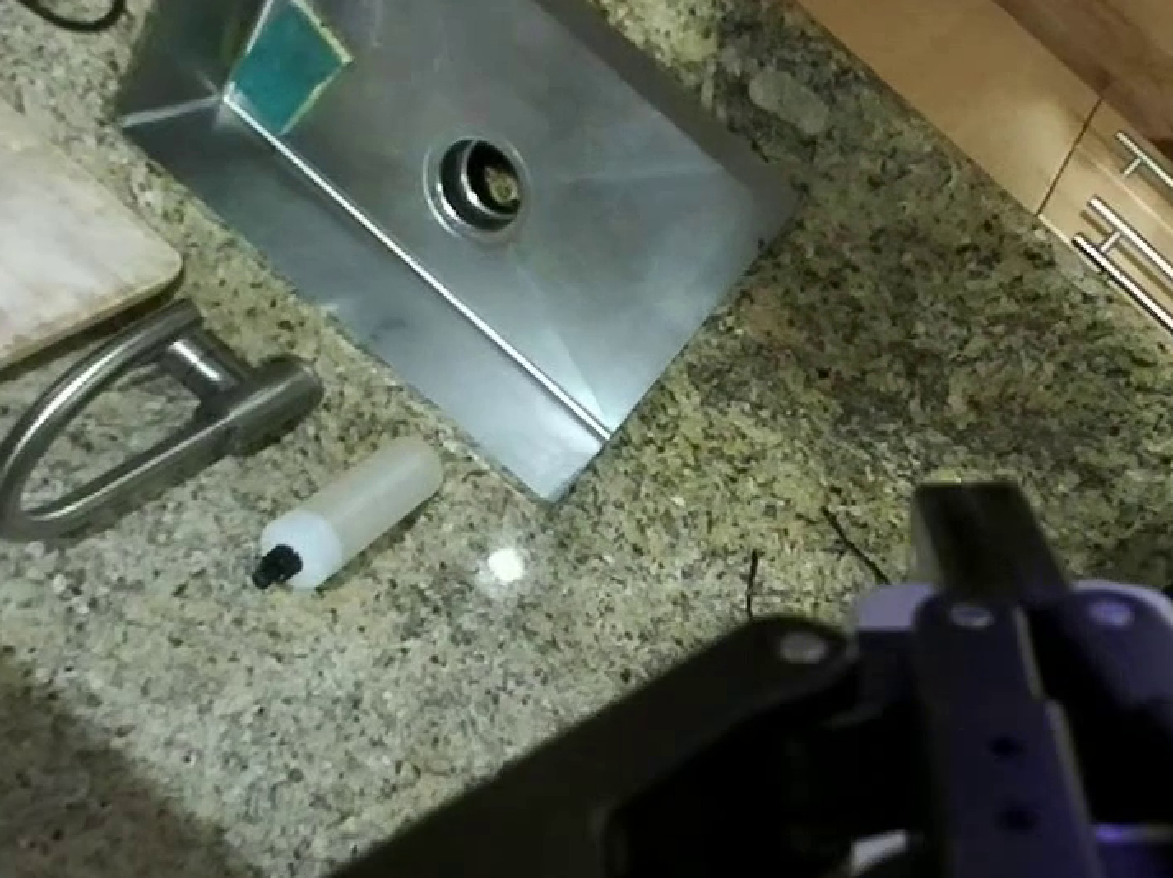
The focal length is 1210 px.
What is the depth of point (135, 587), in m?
0.93
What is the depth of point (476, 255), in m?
1.16
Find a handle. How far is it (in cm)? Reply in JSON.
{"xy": [1093, 250], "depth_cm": 90.0}
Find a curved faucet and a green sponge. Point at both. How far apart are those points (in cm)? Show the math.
Curved faucet: pixel (252, 398), depth ≈ 104.7 cm
Green sponge: pixel (296, 56), depth ≈ 112.2 cm
Offset in the image plane ≈ 32.2 cm
Depth offset = 112.2 - 104.7 = 7.5 cm
Straight-line distance = √(offset in the image plane² + depth offset²) = √(32.2² + 7.5²) = 33.1 cm
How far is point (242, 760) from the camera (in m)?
0.90
